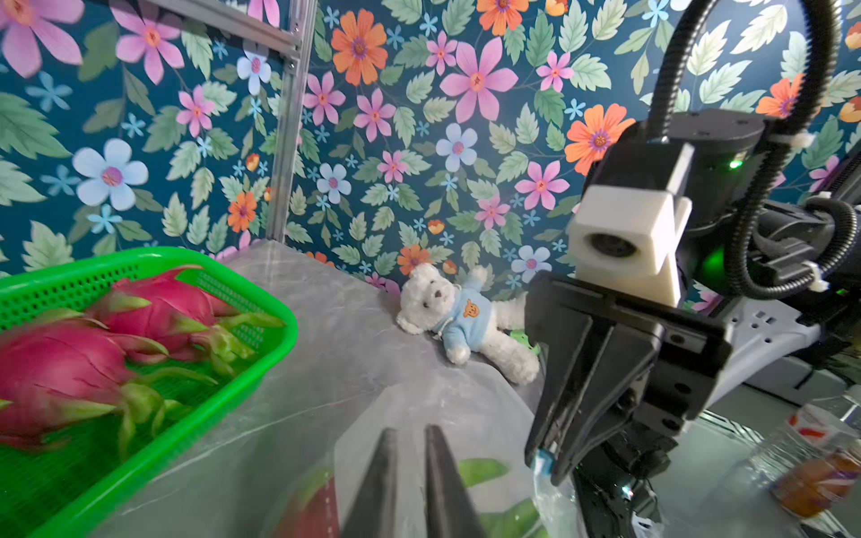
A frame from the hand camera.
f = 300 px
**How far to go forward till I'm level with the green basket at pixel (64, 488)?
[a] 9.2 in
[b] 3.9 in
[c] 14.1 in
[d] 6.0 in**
b

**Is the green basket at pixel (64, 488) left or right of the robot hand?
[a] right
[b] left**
b

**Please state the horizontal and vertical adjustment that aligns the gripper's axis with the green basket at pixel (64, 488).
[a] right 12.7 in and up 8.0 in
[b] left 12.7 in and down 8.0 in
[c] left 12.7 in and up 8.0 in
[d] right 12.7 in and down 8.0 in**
b

